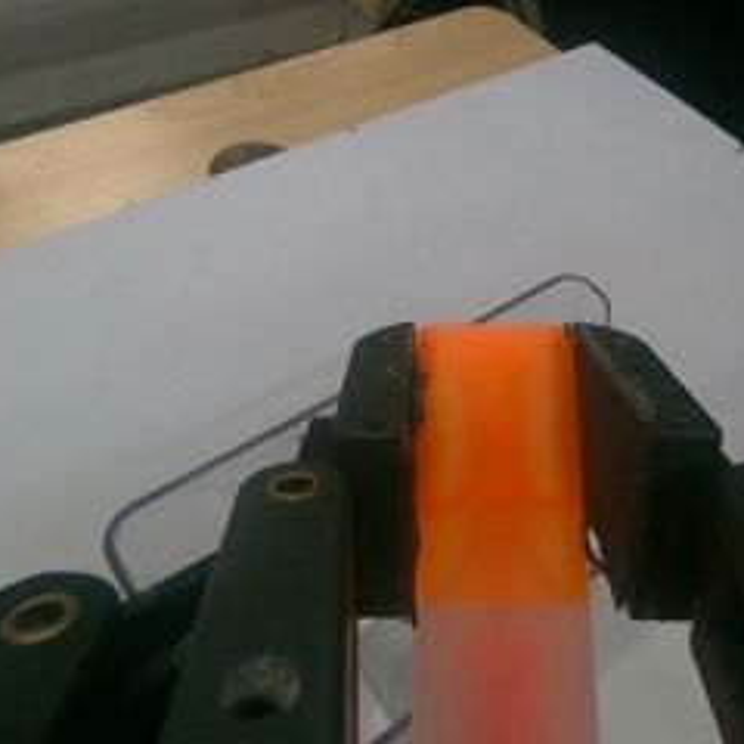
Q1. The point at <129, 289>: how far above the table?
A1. It's 0 millimetres up.

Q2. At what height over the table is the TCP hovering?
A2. The drop is 135 millimetres.

